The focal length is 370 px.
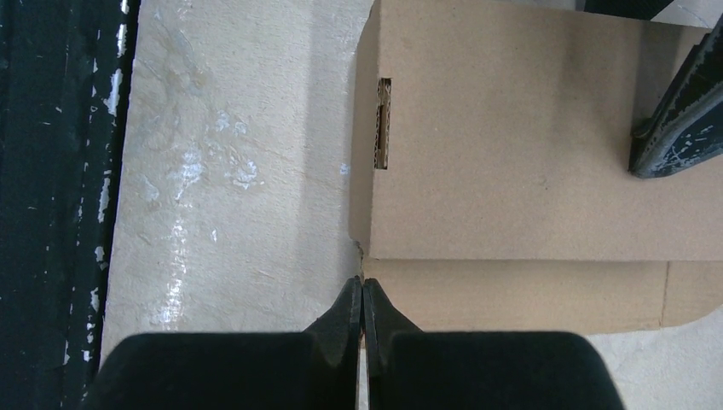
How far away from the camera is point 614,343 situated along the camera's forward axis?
209mm

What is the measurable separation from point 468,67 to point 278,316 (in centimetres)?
13.7

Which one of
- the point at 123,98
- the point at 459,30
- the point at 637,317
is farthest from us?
the point at 637,317

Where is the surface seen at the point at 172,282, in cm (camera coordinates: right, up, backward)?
(-9.0, -3.3, -16.9)

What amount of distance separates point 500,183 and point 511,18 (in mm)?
56

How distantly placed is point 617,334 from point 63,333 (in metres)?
0.28

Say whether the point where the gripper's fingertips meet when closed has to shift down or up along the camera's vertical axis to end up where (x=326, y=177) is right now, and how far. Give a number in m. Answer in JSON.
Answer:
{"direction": "up", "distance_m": 0.042}

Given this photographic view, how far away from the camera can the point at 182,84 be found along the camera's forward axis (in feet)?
0.53

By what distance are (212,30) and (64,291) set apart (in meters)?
0.13

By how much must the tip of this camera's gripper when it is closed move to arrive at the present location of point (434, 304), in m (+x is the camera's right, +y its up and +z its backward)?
(0.034, -0.020, -0.032)

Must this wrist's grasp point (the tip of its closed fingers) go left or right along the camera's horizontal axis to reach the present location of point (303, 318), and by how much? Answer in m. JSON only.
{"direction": "left", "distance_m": 0.030}

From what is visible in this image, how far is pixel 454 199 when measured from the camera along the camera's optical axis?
0.418ft

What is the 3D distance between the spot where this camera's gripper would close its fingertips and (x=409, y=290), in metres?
0.04

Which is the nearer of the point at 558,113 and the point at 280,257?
the point at 558,113

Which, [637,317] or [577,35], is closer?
[577,35]

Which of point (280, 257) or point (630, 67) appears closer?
point (630, 67)

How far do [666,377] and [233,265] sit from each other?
256 mm

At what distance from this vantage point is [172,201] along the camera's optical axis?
0.542ft

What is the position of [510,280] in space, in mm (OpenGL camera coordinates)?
(71, -35, -185)

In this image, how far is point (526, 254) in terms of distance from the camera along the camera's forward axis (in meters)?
0.13

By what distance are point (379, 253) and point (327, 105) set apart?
8.1cm

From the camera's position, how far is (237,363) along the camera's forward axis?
0.108 ft

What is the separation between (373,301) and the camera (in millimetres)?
111

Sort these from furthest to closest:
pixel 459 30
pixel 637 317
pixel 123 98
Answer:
pixel 637 317, pixel 123 98, pixel 459 30

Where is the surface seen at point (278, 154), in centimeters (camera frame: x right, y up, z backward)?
(-4.1, 2.6, -17.0)

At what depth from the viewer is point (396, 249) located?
0.411ft

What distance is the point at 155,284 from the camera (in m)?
0.17
